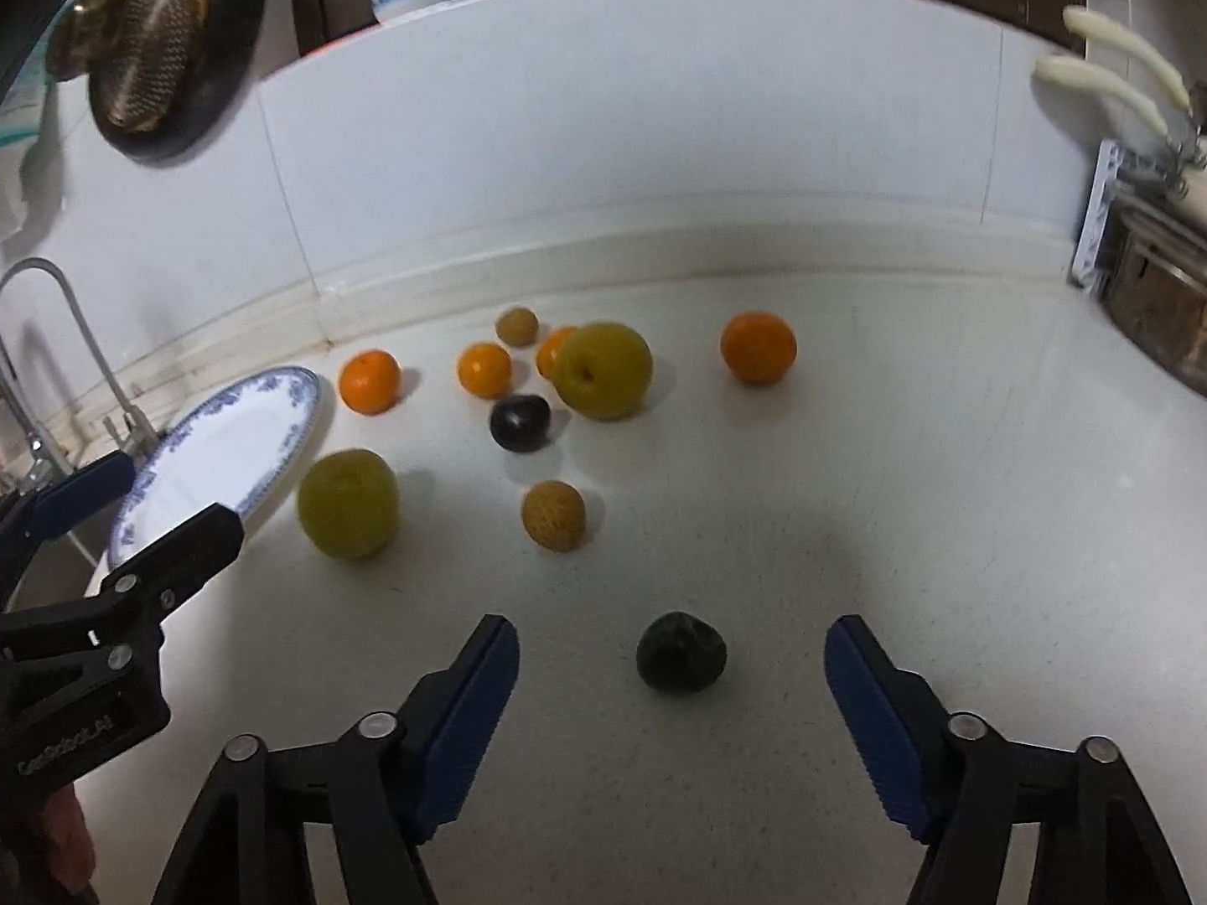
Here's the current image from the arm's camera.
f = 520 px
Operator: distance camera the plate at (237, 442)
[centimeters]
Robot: The plate at (237, 442) sits about 26.7 cm away.
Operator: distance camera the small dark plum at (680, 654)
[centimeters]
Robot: The small dark plum at (680, 654) sits about 14.7 cm away.
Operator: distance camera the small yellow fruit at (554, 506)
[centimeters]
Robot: The small yellow fruit at (554, 506) sits about 19.0 cm away.
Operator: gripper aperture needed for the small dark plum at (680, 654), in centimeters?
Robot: It's about 2.6 cm across.
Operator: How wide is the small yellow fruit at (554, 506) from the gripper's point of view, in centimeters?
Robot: It's about 2.5 cm across.
